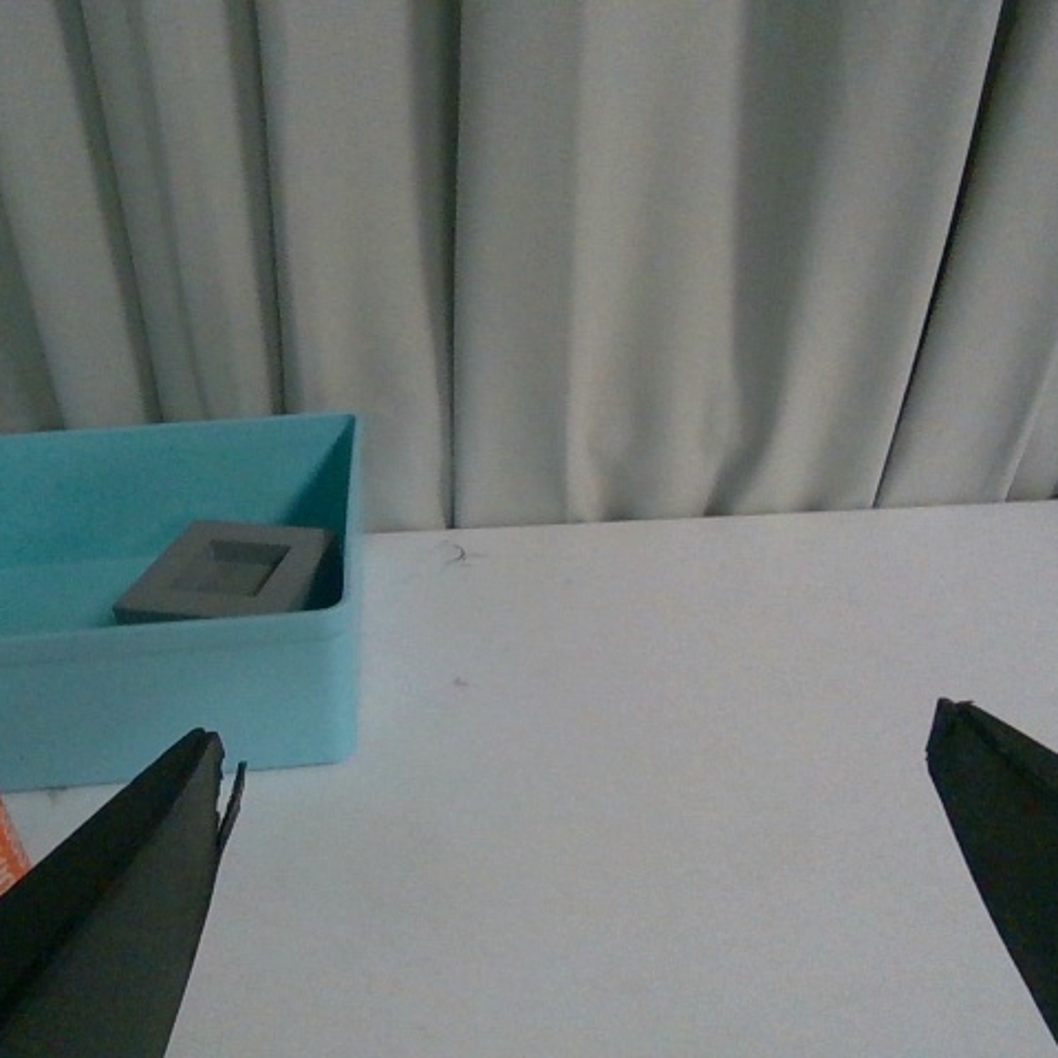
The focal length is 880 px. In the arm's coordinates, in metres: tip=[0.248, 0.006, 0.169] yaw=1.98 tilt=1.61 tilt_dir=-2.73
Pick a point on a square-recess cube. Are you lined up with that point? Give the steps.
Square-recess cube: pixel (228, 567)
Where the gripper would land if lowered vertically: below the image
Gap right in the image: about -0.151 m
Gap up in the image: about 0.346 m
Image right, in the arm's axes = (cos(yaw), sin(yaw)) = (cos(1.98), sin(1.98)) = (-0.398, 0.917)
Image up, in the arm's axes = (-sin(yaw), cos(yaw)) = (-0.917, -0.398)
Move = gap right * image right + gap up * image up = -0.151 * (-0.398, 0.917) + 0.346 * (-0.917, -0.398) = (-0.257, -0.276) m
New position = tip + move = (0.248, 0.006) + (-0.257, -0.276) = (-0.009, -0.270) m
Length of the move = sqrt((-0.257)^2 + (-0.276)^2) = 0.377 m
Lined up (within 0.02 m)? 0.377 >= 0.02, so no
